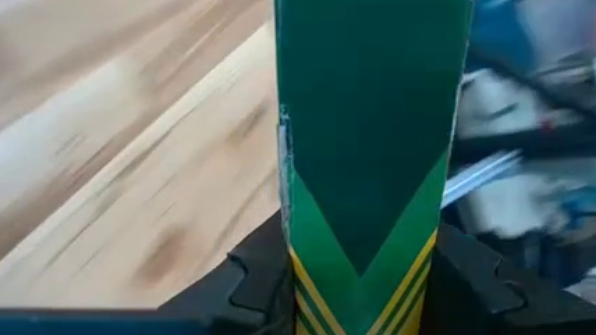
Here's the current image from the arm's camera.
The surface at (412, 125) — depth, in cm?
7
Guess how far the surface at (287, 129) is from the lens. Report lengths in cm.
7
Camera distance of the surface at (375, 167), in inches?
3
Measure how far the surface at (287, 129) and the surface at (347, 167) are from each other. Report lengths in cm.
1
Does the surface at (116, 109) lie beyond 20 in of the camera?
no
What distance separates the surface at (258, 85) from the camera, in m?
0.36
